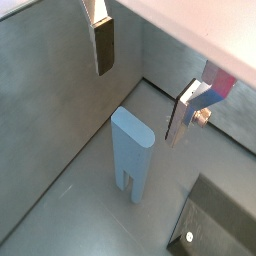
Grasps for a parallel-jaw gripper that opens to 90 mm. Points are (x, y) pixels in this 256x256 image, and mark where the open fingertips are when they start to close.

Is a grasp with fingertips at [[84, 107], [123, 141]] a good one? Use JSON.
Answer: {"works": false, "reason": "finger_hits_object"}

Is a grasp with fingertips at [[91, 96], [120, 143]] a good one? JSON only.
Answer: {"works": false, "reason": "finger_hits_object"}

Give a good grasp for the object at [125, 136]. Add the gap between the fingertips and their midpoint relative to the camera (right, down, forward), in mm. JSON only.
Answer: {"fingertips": [[106, 139], [156, 149]], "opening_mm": 63, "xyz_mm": [8, 15, 197]}

